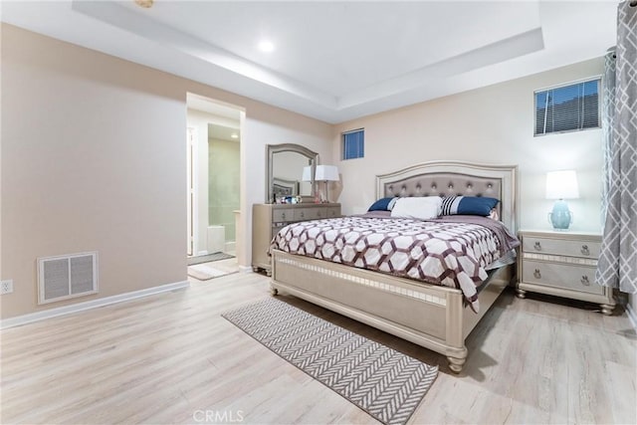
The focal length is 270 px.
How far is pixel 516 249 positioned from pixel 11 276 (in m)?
4.48

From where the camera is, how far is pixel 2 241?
2.06 metres

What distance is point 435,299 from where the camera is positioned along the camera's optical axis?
160 centimetres

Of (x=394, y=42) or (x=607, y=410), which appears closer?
(x=607, y=410)

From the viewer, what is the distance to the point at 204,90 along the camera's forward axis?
126 inches

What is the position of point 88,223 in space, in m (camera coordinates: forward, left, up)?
(2.44, 2.09, -0.10)

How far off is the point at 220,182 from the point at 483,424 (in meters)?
5.23

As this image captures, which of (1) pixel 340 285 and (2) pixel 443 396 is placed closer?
(2) pixel 443 396

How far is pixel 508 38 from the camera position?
2.59 m

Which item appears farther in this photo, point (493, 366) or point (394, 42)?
point (394, 42)

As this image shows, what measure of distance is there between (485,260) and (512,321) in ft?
2.26

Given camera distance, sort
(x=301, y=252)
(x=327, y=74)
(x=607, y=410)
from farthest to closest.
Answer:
(x=327, y=74) → (x=301, y=252) → (x=607, y=410)

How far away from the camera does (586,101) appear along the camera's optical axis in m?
2.67

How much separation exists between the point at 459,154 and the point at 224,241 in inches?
164

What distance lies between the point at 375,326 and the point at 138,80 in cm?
319

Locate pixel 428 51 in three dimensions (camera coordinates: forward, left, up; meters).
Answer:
(2.80, -1.15, 1.68)

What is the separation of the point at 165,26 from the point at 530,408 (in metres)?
3.71

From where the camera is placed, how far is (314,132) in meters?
4.53

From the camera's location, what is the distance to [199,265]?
402 centimetres

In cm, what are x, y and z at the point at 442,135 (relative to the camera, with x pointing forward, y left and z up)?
(356, -164, 101)

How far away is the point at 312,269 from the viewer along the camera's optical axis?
7.74ft

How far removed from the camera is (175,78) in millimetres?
2971

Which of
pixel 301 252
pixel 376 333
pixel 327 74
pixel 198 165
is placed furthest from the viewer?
pixel 198 165
